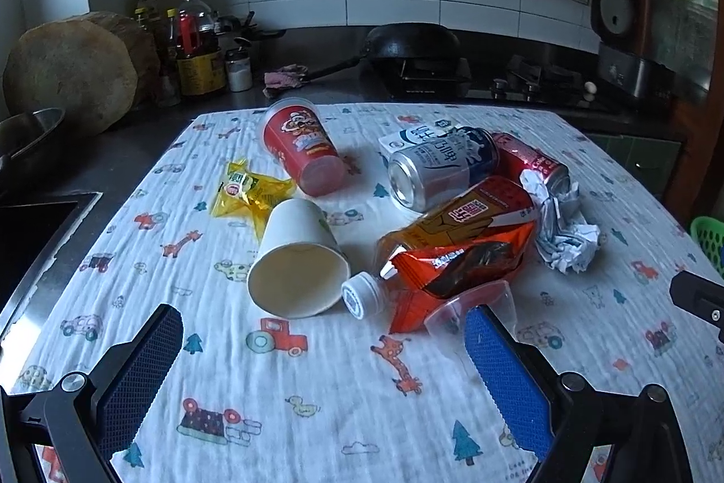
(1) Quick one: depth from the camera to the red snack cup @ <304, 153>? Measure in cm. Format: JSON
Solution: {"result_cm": 37.4}
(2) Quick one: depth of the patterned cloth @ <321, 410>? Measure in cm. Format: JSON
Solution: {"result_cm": 19.6}
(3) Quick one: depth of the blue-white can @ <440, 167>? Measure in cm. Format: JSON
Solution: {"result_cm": 31.4}
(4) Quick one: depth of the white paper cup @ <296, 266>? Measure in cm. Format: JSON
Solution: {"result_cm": 23.9}
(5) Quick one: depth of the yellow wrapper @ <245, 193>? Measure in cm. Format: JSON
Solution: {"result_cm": 32.4}
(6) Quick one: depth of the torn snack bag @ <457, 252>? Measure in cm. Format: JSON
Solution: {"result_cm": 18.8}
